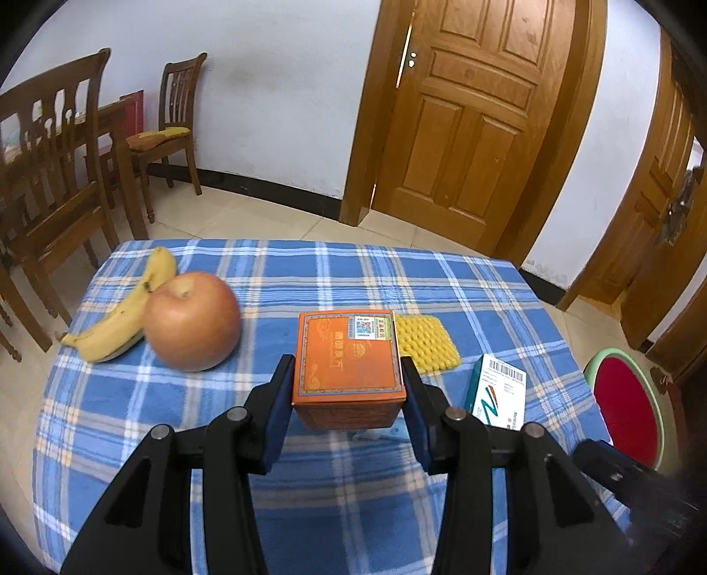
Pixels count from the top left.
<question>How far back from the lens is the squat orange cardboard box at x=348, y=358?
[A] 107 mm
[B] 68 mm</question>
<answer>[A] 107 mm</answer>
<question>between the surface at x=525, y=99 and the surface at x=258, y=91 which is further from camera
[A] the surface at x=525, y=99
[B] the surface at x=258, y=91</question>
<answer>[B] the surface at x=258, y=91</answer>
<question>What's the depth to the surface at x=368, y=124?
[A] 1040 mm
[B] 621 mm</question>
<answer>[A] 1040 mm</answer>
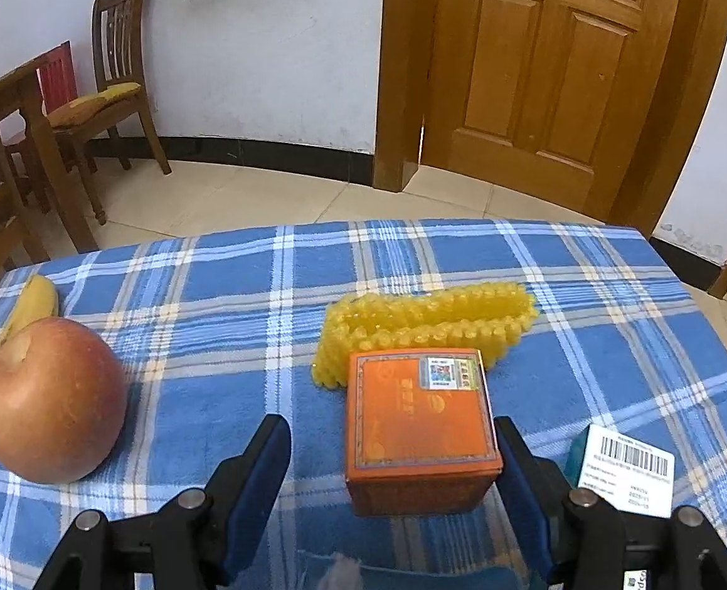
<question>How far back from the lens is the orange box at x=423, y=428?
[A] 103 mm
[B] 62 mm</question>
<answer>[A] 103 mm</answer>
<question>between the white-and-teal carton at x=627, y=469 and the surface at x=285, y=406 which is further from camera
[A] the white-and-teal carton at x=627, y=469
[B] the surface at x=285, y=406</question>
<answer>[B] the surface at x=285, y=406</answer>
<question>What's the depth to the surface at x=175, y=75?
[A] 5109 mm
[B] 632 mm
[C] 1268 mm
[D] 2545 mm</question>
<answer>[C] 1268 mm</answer>
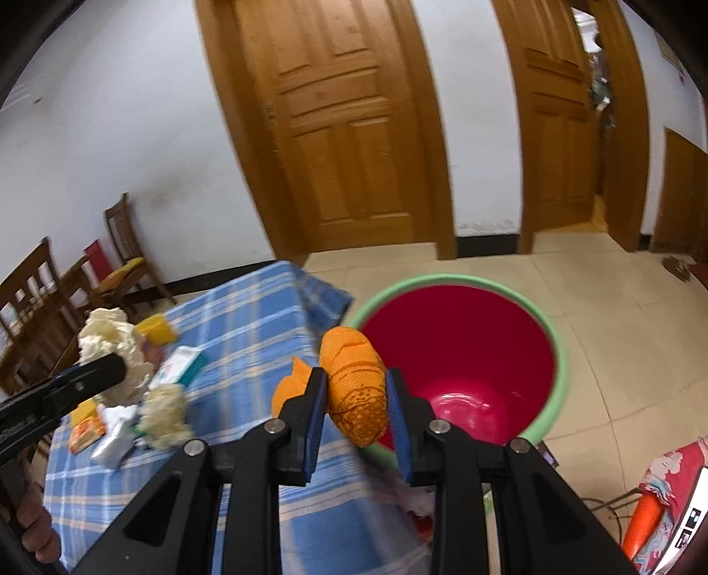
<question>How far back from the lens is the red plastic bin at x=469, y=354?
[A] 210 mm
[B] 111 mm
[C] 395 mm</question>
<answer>[C] 395 mm</answer>
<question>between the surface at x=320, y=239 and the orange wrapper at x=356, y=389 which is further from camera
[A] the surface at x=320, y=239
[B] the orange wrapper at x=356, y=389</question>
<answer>[A] the surface at x=320, y=239</answer>
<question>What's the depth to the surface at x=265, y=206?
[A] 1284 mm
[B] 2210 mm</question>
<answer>[A] 1284 mm</answer>
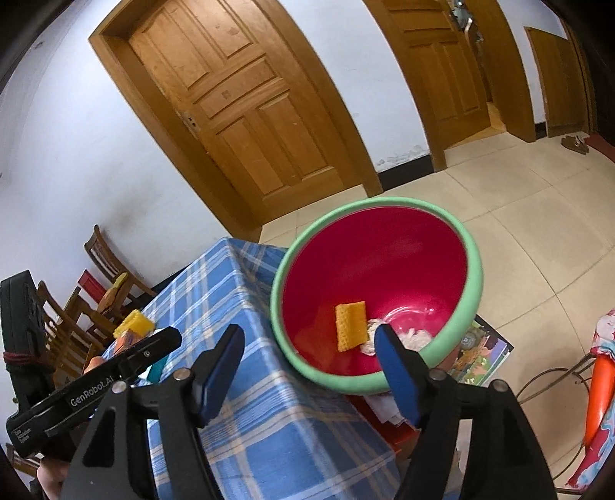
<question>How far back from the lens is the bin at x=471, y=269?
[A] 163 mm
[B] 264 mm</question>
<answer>[A] 163 mm</answer>
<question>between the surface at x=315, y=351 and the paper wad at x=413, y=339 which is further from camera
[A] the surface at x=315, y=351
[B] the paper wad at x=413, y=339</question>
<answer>[B] the paper wad at x=413, y=339</answer>
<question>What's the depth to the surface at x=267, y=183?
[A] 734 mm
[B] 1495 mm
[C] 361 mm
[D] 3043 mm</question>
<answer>[B] 1495 mm</answer>
